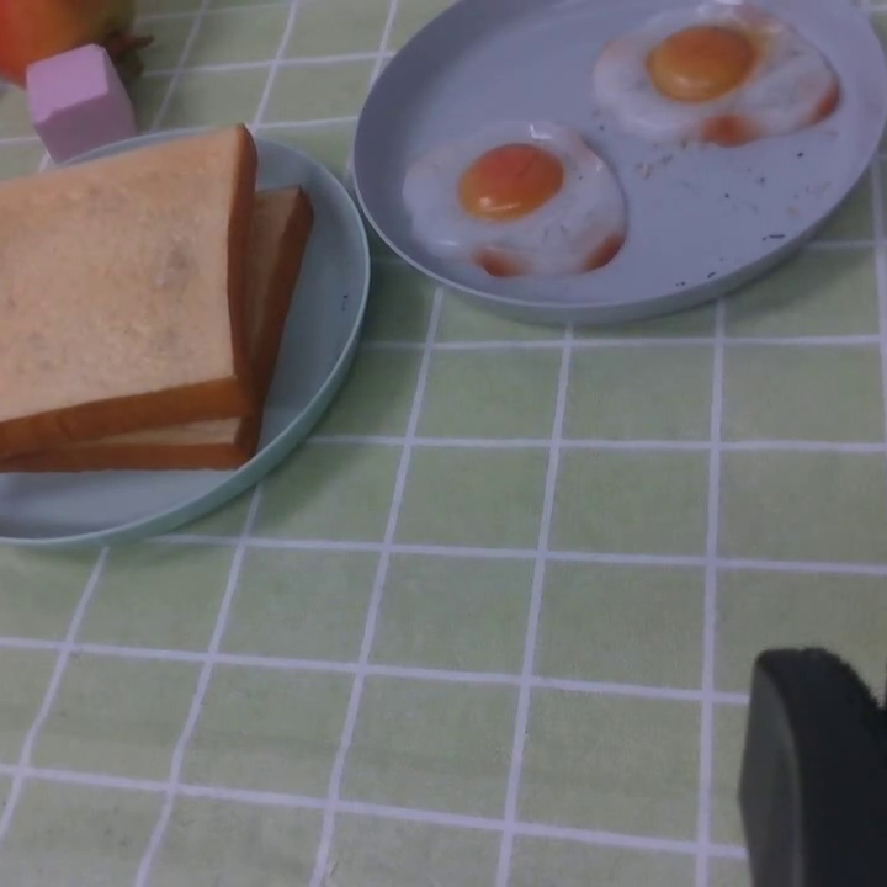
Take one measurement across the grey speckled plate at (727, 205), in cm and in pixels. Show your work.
True size: about 17.9 cm
Edges: (352, 162), (869, 162)
Apparent size = 869 - 352 = 517 px
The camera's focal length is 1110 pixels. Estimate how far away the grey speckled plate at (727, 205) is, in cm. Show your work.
Depth = focal length * true size / apparent size = 1110 * 17.9 / 517 = 38.4 cm
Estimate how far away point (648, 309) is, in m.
0.355
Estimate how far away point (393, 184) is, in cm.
42.2
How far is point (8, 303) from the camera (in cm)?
37.9
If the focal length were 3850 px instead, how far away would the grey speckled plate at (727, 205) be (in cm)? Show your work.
Depth = focal length * true size / apparent size = 3850 * 17.9 / 517 = 133.3 cm
